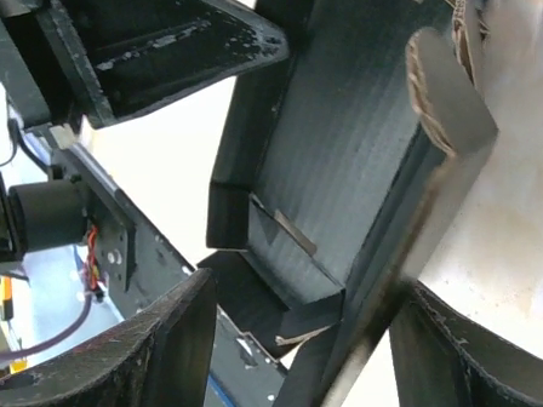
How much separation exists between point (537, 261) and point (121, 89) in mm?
166

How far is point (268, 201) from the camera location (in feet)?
0.888

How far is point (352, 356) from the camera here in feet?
0.373

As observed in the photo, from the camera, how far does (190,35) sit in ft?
0.689

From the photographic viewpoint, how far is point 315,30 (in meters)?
0.226

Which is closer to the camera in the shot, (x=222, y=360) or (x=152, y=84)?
(x=152, y=84)

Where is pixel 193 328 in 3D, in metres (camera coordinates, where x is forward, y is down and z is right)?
(0.122, 0.029, -0.018)

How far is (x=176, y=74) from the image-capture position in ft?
0.712

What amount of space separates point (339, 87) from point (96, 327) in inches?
17.14

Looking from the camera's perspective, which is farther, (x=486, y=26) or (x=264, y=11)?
(x=264, y=11)

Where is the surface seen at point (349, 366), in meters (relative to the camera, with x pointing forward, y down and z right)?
(0.115, 0.036, 0.018)

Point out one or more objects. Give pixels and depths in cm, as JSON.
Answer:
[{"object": "paper box", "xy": [335, 143], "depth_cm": 23.0}]

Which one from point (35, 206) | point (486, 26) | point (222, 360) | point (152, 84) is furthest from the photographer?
point (35, 206)

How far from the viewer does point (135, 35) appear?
205 mm

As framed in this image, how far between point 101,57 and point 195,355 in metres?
0.126

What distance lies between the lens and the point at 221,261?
28.6cm

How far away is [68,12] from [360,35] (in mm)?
108

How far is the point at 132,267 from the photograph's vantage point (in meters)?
0.460
